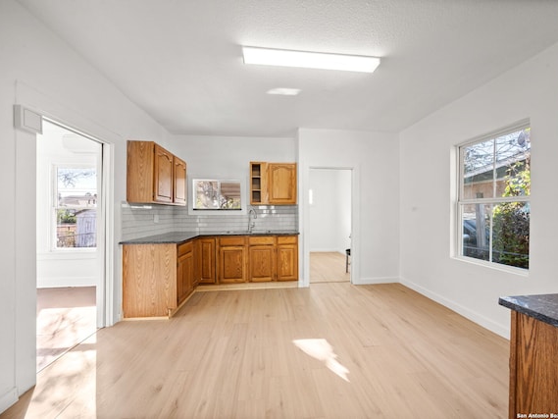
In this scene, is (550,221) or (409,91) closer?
(550,221)

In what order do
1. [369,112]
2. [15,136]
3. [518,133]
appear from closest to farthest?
[15,136], [518,133], [369,112]

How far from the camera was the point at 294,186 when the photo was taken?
14.5ft

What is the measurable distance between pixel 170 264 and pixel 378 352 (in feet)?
8.11

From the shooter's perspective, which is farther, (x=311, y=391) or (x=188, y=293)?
(x=188, y=293)

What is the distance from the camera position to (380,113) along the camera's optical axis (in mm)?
3567

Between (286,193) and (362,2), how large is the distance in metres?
3.04

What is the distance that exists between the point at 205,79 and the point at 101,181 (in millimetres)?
1626

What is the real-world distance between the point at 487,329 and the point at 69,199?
6.43 meters

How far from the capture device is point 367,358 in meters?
2.11

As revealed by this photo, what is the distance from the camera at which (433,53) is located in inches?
84.8

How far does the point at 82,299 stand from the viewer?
148 inches

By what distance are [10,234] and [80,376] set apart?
47.1 inches

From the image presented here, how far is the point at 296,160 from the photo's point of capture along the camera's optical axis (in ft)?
14.7

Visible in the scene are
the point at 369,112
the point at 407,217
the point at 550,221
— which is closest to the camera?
the point at 550,221

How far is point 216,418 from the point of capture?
154cm

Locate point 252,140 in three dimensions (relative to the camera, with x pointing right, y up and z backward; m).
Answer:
(-0.51, 1.35, -4.85)

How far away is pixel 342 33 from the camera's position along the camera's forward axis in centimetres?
195

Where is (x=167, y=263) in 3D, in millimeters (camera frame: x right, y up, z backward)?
(-1360, -659, -3069)

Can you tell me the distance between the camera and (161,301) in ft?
9.96

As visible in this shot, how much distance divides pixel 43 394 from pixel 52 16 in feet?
8.93

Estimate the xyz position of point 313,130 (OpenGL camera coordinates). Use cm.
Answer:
(62, 139, -433)
